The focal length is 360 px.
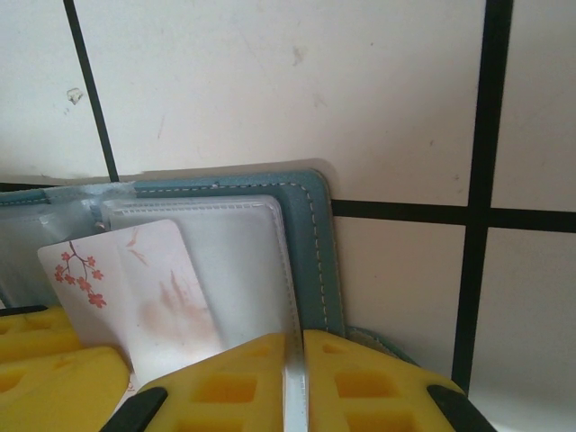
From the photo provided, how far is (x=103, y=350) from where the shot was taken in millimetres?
109

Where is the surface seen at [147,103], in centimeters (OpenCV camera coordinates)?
(-3.7, -3.1, 9.3)

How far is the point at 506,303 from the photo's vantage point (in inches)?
2.84

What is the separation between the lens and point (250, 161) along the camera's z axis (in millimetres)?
86

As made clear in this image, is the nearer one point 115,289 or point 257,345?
point 257,345

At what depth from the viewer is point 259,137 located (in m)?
0.083

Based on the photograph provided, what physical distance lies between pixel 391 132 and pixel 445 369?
5.7cm

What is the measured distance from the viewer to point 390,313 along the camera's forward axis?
0.085 meters

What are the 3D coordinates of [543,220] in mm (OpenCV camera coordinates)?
(46, 0, 64)

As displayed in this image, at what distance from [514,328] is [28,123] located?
152mm

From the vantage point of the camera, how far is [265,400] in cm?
5.9

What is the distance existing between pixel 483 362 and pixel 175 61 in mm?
100

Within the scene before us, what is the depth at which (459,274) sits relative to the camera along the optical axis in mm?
74

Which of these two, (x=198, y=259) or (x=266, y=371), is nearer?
(x=266, y=371)

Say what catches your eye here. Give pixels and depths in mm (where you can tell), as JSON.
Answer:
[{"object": "desk", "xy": [271, 81], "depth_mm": 77}, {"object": "clear sleeve", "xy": [244, 244]}, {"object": "teal card holder", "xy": [310, 226], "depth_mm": 82}]

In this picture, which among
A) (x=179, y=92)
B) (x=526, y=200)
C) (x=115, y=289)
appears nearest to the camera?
(x=526, y=200)

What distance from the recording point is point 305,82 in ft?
0.241

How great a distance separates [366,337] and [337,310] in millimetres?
10
